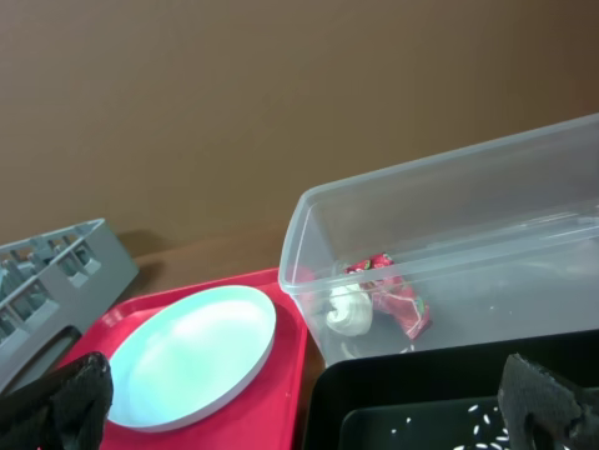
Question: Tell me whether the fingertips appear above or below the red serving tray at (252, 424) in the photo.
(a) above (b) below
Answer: (a)

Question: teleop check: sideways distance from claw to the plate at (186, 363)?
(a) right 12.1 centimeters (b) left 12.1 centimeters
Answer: (b)

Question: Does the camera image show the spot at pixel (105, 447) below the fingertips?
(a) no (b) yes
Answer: (b)

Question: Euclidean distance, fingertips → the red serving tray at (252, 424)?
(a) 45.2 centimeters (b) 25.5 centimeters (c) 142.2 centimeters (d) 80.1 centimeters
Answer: (b)

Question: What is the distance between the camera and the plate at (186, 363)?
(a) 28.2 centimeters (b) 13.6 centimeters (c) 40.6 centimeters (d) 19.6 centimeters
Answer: (c)

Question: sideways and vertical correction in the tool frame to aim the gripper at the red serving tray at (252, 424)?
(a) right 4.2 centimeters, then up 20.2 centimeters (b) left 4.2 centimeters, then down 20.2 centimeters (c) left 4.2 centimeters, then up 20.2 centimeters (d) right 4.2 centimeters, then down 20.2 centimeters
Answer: (b)

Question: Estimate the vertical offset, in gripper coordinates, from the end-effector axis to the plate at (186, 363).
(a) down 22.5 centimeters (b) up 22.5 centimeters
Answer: (a)

